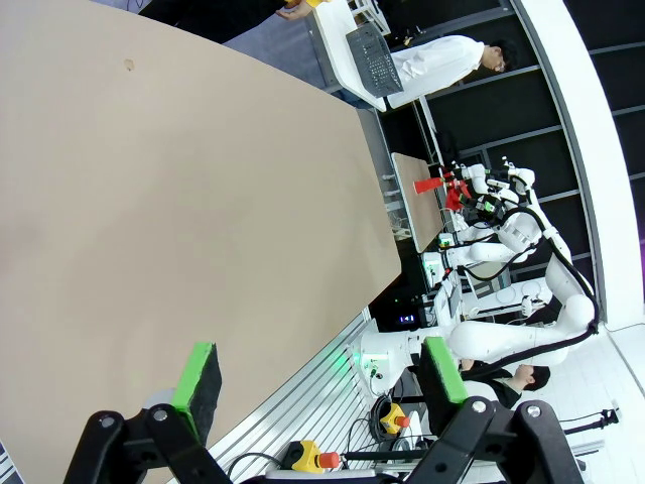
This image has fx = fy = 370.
**Given the surface at (320, 338) and the surface at (332, 38), return the one farther from the camera.**
I think the surface at (332, 38).

**Is the surface at (409, 272) or is the surface at (329, 178) the farther one from the camera?**
Probably the surface at (409, 272).

**Work out how far the surface at (329, 178) is from the surface at (332, 38).**
69.5 cm or so.

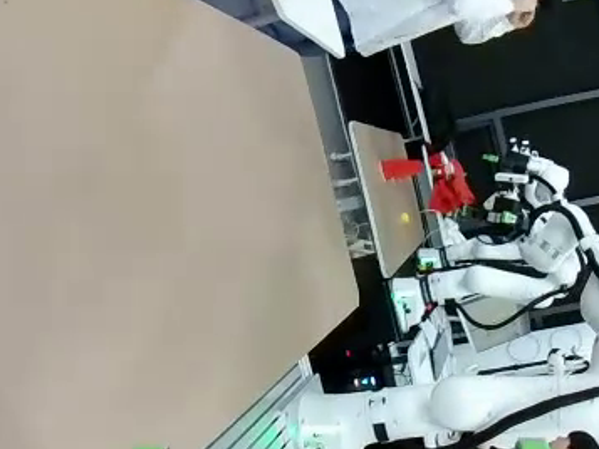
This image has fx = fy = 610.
**Given the surface at (239, 332) and the surface at (448, 114), return the one farther from the camera.**
I think the surface at (448, 114).

**Is the surface at (265, 265) or is the surface at (173, 196) the farther one from the camera?**
Probably the surface at (265, 265).

**Work out how far the surface at (239, 332) is from the surface at (265, 265).**
15.8 cm or so.

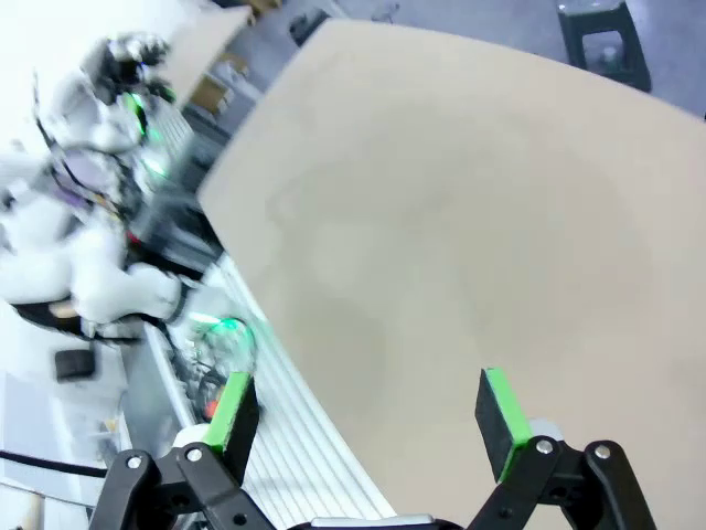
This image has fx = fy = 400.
**Given the surface at (63, 65) and the surface at (458, 321), return the one farther from the camera.**
I think the surface at (63, 65).

**Is the surface at (570, 87) or is the surface at (188, 166) the farther one from the camera?**
Probably the surface at (188, 166).

**Work out how far the surface at (188, 166) is from the surface at (111, 382).**
188.4 cm or so.

